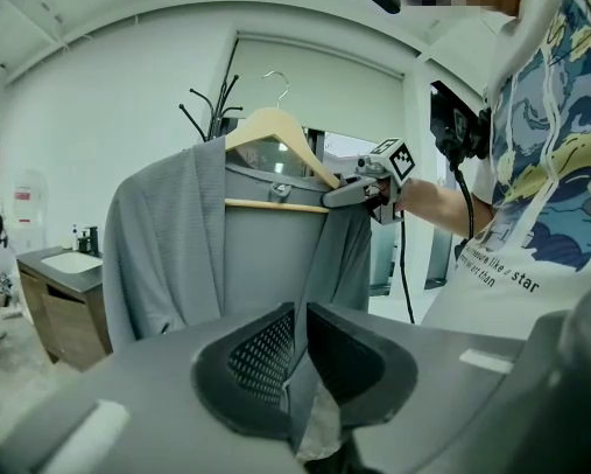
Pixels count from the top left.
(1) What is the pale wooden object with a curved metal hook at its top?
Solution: A clothes hanger.
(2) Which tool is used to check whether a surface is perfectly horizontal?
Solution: A spirit level.
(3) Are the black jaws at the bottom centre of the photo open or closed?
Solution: The jaws are slightly open, with a narrow gap between them.
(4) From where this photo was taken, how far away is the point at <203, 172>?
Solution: The distance from the camera to the point at <203, 172> is 22.9 cm.
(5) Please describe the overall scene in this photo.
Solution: The photo shows a bright room with white walls, in which a grey cardigan hangs in front of the camera. A person in a colourful printed top stands on the right, with a hand-held gripper bearing a square black-and-white marker near the cardigan. A sink set in a counter above a wooden cabinet is visible on the left.
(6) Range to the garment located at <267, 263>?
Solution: The depth of the garment located at <267, 263> is 28.7 cm.
